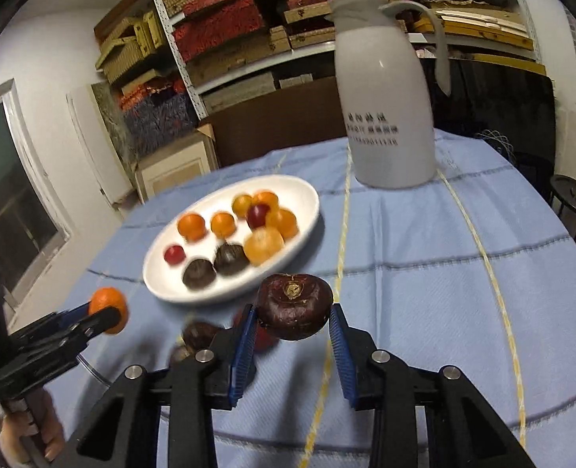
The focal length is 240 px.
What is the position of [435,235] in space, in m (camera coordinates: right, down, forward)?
(0.161, 0.000, 0.231)

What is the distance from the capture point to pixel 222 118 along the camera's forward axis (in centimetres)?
110.5

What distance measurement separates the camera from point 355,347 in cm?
8.0

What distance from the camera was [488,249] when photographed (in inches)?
7.37

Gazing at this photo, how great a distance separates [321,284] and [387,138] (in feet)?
0.819

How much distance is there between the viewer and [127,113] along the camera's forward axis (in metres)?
1.218

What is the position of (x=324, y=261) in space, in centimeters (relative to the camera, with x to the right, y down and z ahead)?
(3.9, 2.9, 25.7)

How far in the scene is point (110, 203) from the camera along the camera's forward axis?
1214 mm

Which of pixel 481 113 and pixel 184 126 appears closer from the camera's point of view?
pixel 184 126

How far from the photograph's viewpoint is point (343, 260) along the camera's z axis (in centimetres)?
24.8

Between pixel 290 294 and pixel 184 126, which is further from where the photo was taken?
pixel 184 126

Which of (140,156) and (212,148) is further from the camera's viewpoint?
(140,156)

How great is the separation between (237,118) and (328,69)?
507 millimetres

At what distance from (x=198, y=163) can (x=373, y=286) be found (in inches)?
47.79

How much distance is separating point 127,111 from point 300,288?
176.0 cm

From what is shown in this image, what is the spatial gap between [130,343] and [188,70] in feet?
4.162

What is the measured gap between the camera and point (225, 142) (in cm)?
116.3

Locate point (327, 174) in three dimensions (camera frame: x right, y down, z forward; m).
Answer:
(0.069, -0.106, 0.420)

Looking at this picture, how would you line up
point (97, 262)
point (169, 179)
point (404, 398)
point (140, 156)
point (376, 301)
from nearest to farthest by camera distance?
point (404, 398) < point (376, 301) < point (97, 262) < point (169, 179) < point (140, 156)

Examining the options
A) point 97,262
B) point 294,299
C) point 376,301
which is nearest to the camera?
point 294,299

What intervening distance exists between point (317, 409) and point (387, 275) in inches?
5.33

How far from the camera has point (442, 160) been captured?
34.9cm

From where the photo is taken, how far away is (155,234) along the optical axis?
46.2 centimetres
